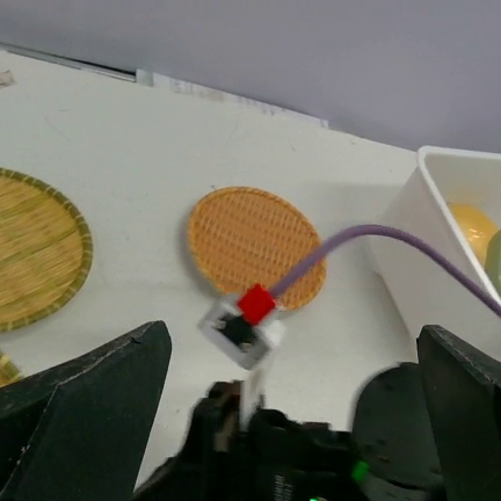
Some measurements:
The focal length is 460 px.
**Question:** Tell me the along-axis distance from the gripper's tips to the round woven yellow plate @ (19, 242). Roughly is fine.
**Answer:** 0.21 m

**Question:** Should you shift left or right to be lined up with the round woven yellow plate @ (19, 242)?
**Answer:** left

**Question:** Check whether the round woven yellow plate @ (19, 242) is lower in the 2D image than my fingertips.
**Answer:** no

